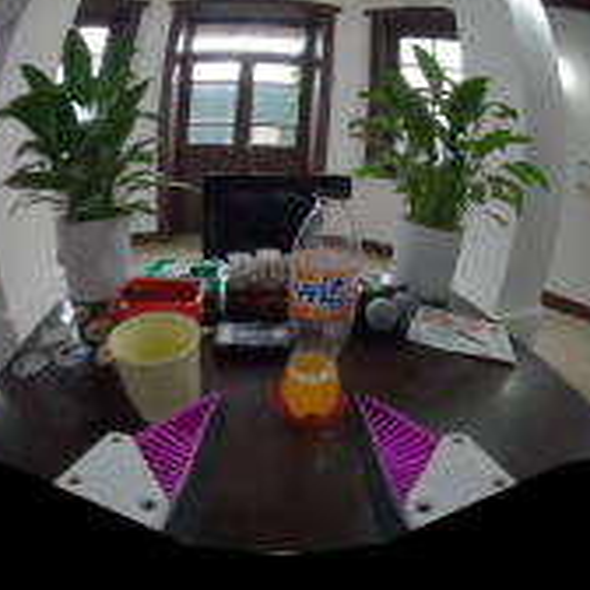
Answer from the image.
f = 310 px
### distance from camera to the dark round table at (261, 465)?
Around 260 millimetres.

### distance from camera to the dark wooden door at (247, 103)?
Around 3136 millimetres.

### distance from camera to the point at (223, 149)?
Around 3370 millimetres.

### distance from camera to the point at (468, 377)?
Around 391 millimetres.

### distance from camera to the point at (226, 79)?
Around 2973 millimetres.

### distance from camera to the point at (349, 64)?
Around 2683 millimetres.

